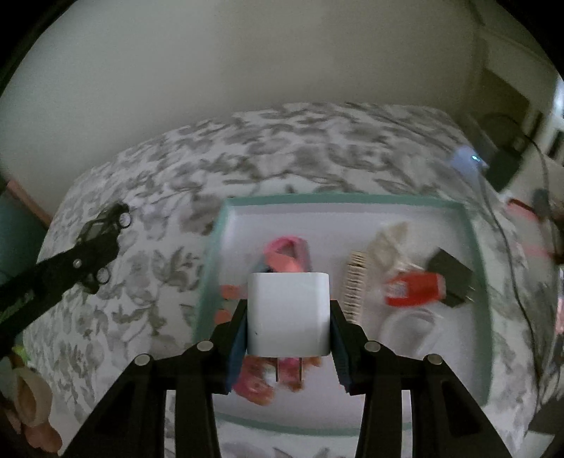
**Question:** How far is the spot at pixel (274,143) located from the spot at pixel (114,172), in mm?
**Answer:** 461

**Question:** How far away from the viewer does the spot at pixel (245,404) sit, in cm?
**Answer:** 16.8

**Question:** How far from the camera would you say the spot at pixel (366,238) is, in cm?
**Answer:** 22.5

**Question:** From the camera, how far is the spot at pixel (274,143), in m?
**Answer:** 0.327

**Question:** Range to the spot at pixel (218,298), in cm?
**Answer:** 20.2

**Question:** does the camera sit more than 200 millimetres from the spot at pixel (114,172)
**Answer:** yes

